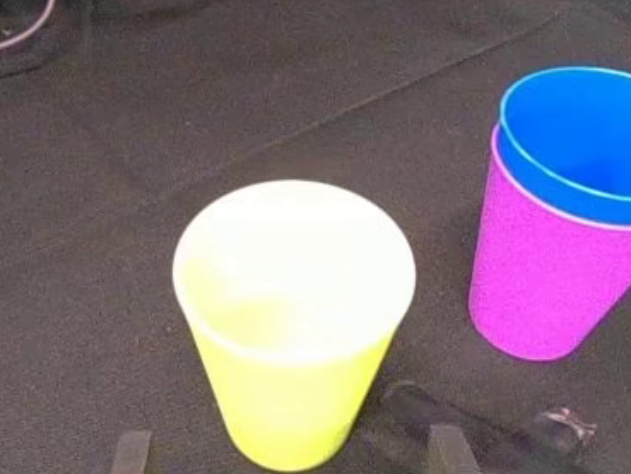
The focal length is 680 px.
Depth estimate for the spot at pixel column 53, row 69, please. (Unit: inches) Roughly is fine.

About 15 in.

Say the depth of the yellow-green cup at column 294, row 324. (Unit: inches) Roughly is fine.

Roughly 8 in from the viewpoint.

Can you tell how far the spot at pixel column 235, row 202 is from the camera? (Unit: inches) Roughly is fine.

8 in from the camera.

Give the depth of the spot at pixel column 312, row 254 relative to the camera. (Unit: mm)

202 mm, roughly.

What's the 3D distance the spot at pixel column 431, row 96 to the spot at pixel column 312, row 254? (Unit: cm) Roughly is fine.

Approximately 20 cm.

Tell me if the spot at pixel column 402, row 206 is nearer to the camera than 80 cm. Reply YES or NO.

YES

